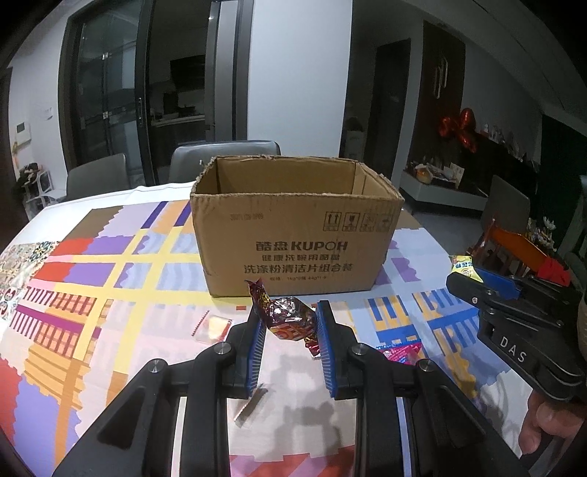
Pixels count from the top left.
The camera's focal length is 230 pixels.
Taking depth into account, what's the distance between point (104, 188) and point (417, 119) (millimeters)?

~2634 millimeters

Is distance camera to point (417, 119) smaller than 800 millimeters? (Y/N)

N

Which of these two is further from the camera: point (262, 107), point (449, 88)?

point (449, 88)

